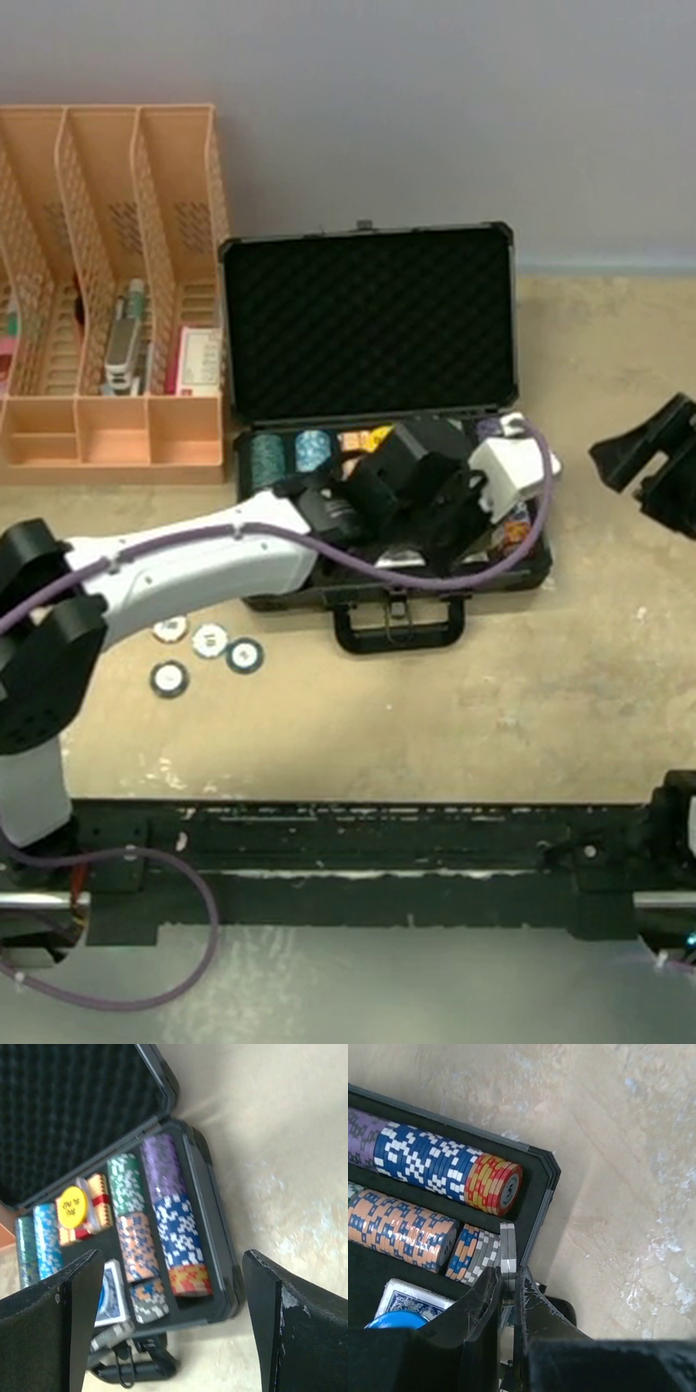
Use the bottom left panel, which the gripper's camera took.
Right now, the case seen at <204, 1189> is 7 inches from the gripper tips.
